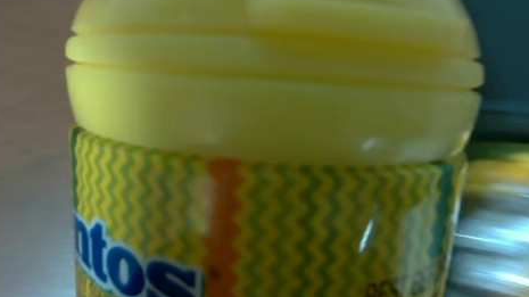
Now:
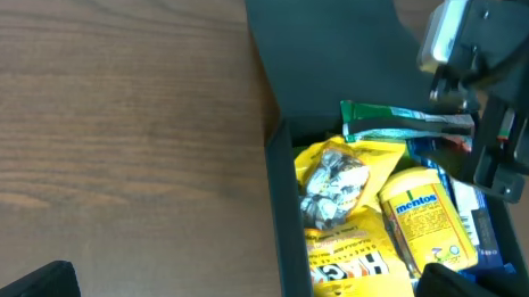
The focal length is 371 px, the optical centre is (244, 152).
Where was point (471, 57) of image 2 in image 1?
moved
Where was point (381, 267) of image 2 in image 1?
out of view
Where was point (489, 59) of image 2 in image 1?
moved
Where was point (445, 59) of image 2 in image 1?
moved
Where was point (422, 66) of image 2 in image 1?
moved
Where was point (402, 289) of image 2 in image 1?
out of view
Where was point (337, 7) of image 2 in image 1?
out of view
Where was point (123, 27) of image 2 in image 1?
out of view
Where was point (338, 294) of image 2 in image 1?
out of view
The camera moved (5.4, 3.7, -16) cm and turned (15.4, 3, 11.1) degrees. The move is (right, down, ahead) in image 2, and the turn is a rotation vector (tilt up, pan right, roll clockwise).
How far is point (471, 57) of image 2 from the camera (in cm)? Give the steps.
Same point in image 1: it moved, so can't triangulate
Estimated depth ≈ 20.7 cm
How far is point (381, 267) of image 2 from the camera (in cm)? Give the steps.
Same point in image 1: out of view, so can't triangulate
Estimated depth ≈ 29.6 cm
